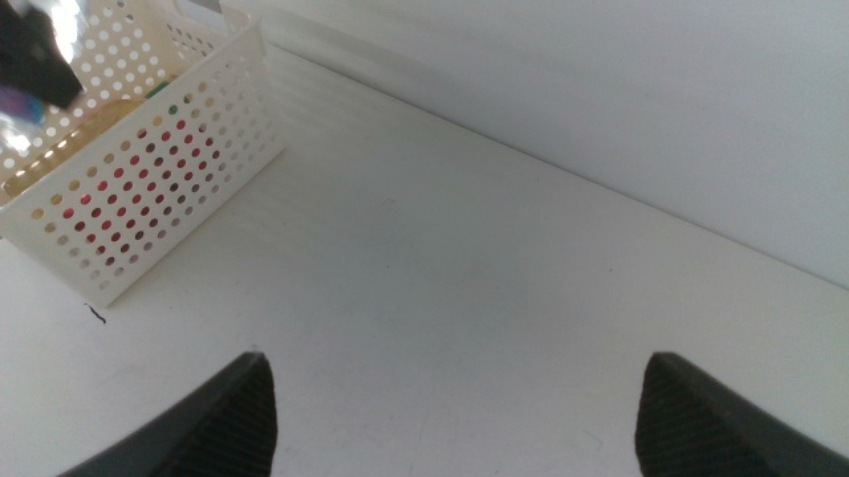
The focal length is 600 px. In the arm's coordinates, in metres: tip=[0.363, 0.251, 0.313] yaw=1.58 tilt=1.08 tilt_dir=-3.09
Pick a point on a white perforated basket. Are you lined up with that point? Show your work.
White perforated basket: at (101, 217)
Where the gripper would land if lowered straight down: below the picture
Error right in the picture ≈ -0.263 m
Error up in the picture ≈ 0.254 m
Picture right, in the arm's axes = (cos(yaw), sin(yaw)) = (cos(1.58), sin(1.58)) = (-0.009, 1.000)
Picture up, in the arm's axes = (-sin(yaw), cos(yaw)) = (-1.000, -0.009)
Move = error right × picture right + error up × picture up = -0.263 × (-0.009, 1.000) + 0.254 × (-1.000, -0.009) = (-0.252, -0.265) m
Goal = tip + move = (0.363, 0.251) + (-0.252, -0.265) = (0.111, -0.014) m
Length of the move = √((-0.252)² + (-0.265)²) = 0.366 m
Lined up (within 0.02 m)? 0.366 ≥ 0.02, so no
